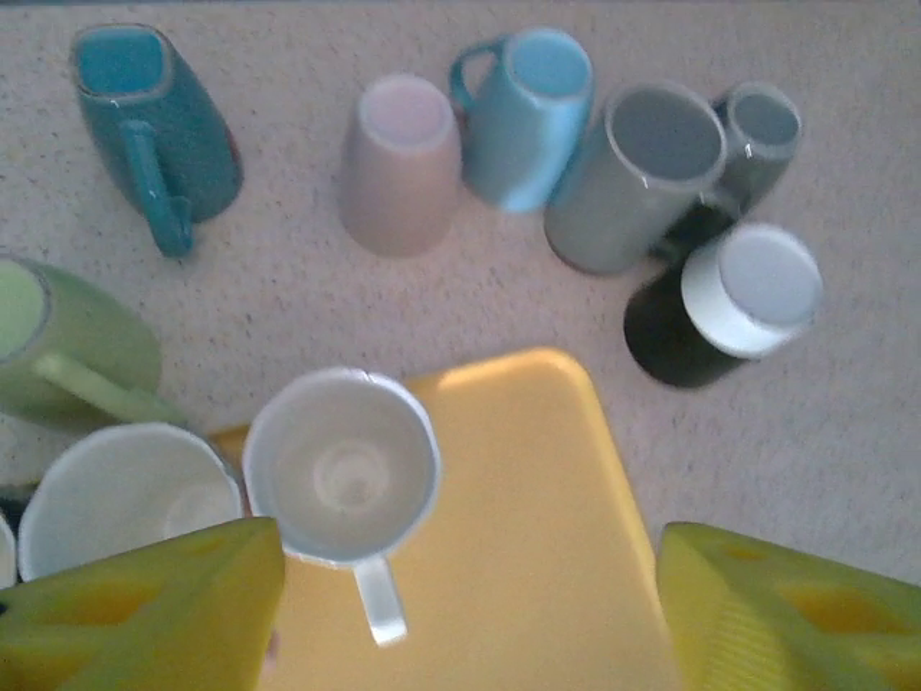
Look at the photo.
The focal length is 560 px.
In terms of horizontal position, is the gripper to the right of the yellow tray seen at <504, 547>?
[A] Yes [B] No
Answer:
[B]
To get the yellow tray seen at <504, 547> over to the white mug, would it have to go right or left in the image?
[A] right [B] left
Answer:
[B]
